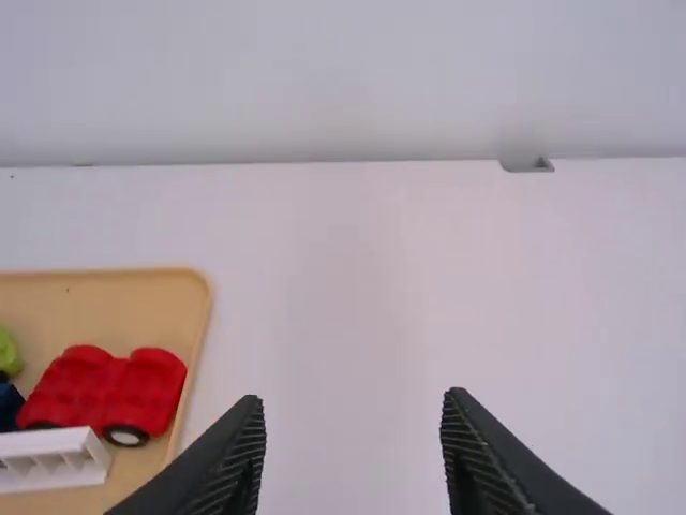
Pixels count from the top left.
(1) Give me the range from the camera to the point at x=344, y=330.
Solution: Roughly 346 mm from the viewpoint.
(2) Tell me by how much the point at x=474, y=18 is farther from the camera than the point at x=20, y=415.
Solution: Depth difference is 191 mm.
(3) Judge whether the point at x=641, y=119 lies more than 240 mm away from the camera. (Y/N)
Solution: Y
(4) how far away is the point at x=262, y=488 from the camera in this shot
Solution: The depth is 259 mm.
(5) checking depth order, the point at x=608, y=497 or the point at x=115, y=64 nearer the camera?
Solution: The point at x=608, y=497 is closest.
